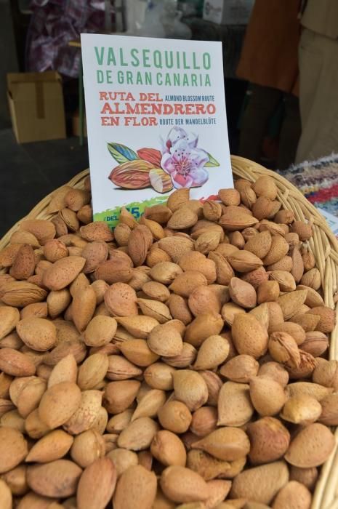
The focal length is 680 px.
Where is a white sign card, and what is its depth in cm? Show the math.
Position in the image: (153, 121)
Endpoints: (152, 39), (153, 203)
Span in pixels = sqrt((153 - 152)^2 + (203 - 39)^2) = 164 px
Physical span ≈ 15.8 cm
Depth = focal length * physical span / span in pixels = 680 * 15.8 / 164 = 65.5 cm
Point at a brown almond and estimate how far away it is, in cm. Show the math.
Position in the image: (225, 443)
Endpoints: (192, 443), (249, 443)
Span in pixels = 249 - 192 = 57 px
Physical span ≈ 3.9 cm
Depth = focal length * physical span / span in pixels = 680 * 3.9 / 57 = 46.5 cm
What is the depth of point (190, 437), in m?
0.485
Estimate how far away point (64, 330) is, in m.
0.540
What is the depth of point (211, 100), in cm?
68.5
